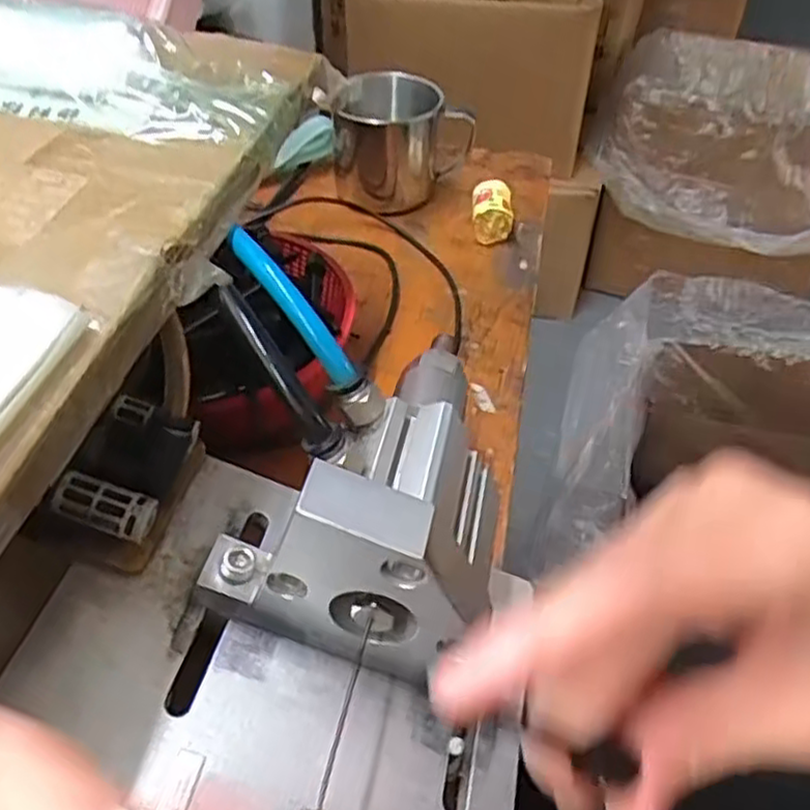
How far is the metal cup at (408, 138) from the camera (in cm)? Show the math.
Endpoints: (335, 141), (474, 141)
Actual size ~ 9.1 cm
Size in the image = 474 - 335 = 139 px
Focal length ~ 750 px
Depth = focal length * actual size / size in the image = 750 * 9.1 / 139 = 49.1 cm
